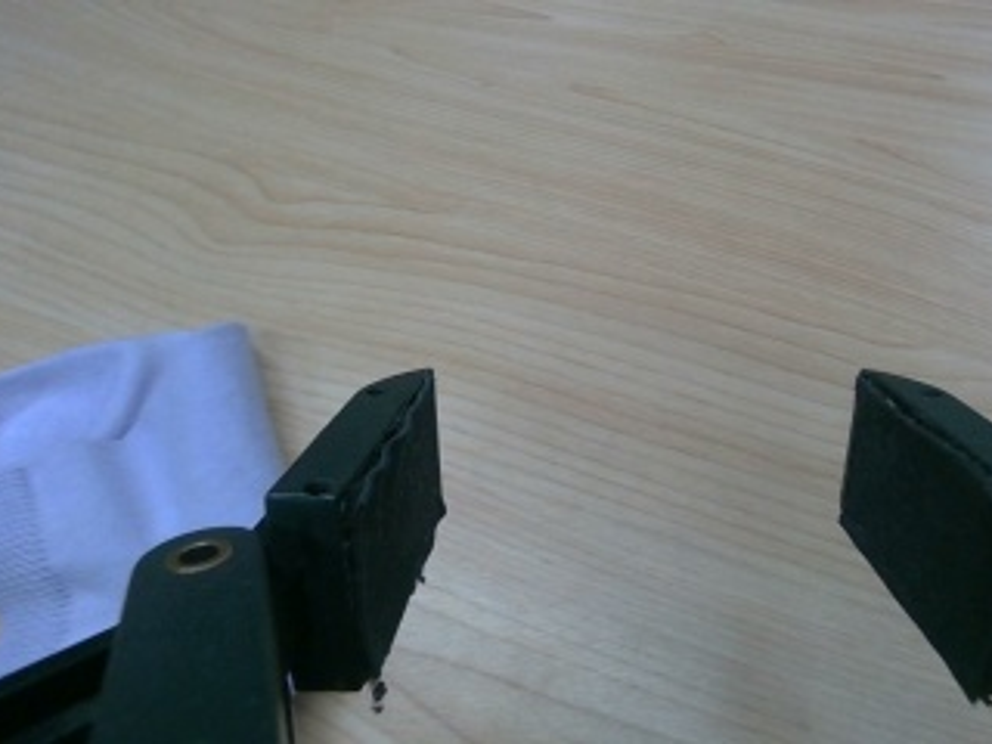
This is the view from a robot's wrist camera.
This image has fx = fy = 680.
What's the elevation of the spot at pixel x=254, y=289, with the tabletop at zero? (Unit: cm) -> approximately 0.0 cm
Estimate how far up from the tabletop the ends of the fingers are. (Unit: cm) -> approximately 5.3 cm
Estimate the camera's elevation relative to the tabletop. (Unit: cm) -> approximately 14.6 cm
